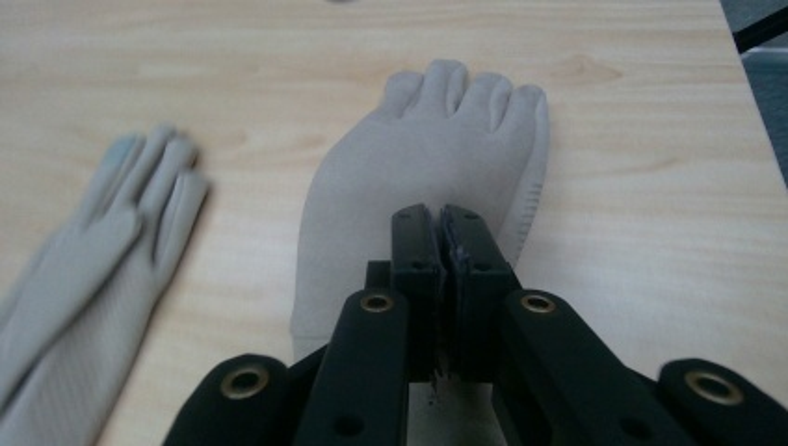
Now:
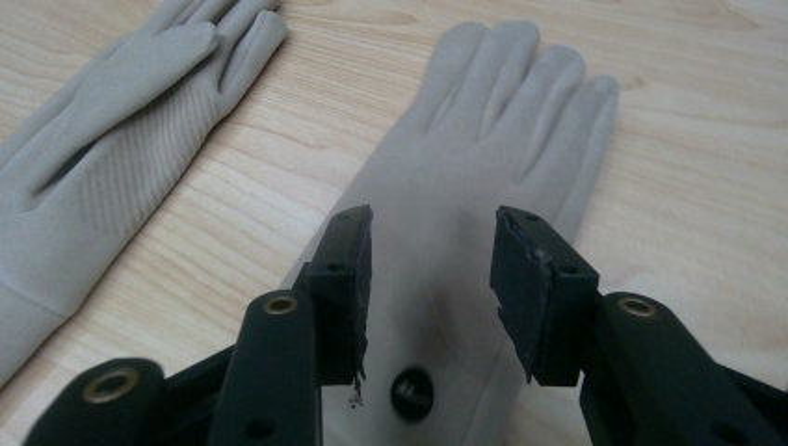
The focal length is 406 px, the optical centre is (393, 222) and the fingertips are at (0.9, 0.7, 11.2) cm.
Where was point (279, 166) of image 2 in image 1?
[225, 325]
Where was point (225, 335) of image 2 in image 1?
out of view
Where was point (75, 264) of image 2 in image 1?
out of view
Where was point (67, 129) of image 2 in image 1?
[10, 352]
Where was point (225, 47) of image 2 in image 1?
[151, 220]
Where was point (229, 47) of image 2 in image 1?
[155, 220]
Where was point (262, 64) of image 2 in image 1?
[191, 222]
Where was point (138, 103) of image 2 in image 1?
[75, 308]
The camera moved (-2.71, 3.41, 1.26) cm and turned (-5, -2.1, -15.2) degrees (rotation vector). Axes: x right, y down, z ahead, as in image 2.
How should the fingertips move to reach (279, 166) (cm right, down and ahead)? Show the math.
In image 1: (225, 325)
Lens distortion: small
Without the rotation = (225, 325) rotated by (5, 2.1, 15.2) degrees = (228, 243)
Disparity in y = 243 − 166 = 77 px
Pixels from centre = 243 − 222 = 21 px
Depth = (focal length × move down − pixels from centre × move ahead) ÷ disparity = (406 × 3.41 − 21 × 1.26) ÷ 77 = (1384.46 − 26.46) ÷ 77 = 1358 ÷ 77 = 17.6 cm
Right of the camera = (x − centre x) × depth ÷ focal length = (279 − 393) × 17.6 ÷ 406 = -4.9 cm
Down from the camera = (y − centre y) × depth ÷ focal length = (166 − 222) × 17.6 ÷ 406 = -2.4 cm
Offset = (right, down, depth) − fingertips = (-4.9, -2.4, 17.6) − (0.9, 0.7, 11.2) = (-5.8, -3.1, 6.4) cm
Would closing now pinch that exact spot? no
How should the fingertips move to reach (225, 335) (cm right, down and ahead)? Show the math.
In image 1: out of view, so can't triangulate
Depth by eye ≈ 14.0 cm
Right of the camera = (x − centre x) × depth ÷ focal length = (225 − 393) × 14.0 ÷ 406 = -5.8 cm
Down from the camera = (y − centre y) × depth ÷ focal length = (335 − 222) × 14.0 ÷ 406 = 3.9 cm
Offset = (right, down, depth) − fingertips = (-5.8, 3.9, 14.0) − (0.9, 0.7, 11.2) = (-6.7, 3.2, 2.8) cm
Would closing now pinch that exact spot? no
